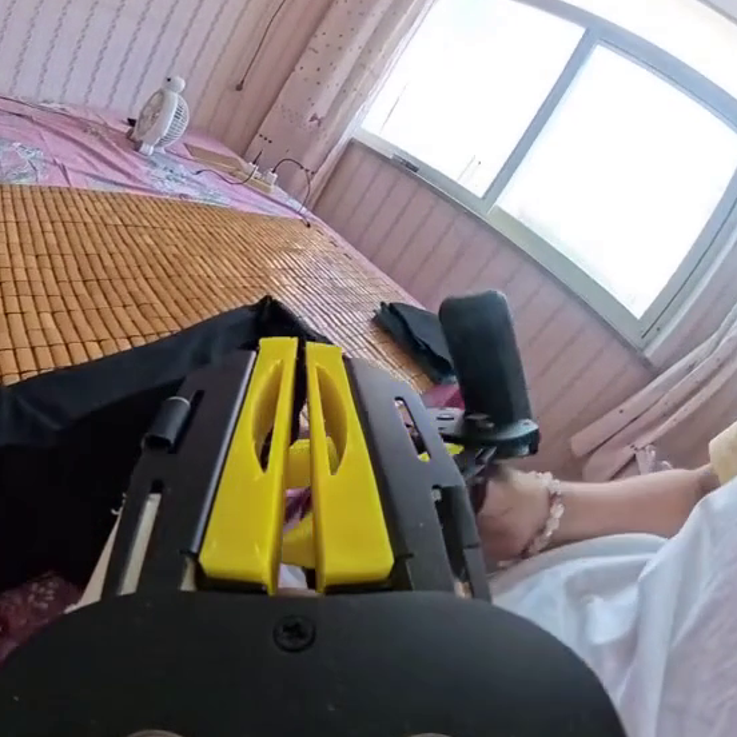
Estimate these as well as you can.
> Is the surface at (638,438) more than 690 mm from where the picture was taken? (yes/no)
Yes.
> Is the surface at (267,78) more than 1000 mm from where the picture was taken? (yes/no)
Yes.
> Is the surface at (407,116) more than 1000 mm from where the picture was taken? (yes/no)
Yes.
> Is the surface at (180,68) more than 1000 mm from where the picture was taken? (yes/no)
Yes.
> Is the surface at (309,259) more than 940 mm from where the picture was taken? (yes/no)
Yes.
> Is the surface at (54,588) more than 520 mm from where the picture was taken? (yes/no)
No.
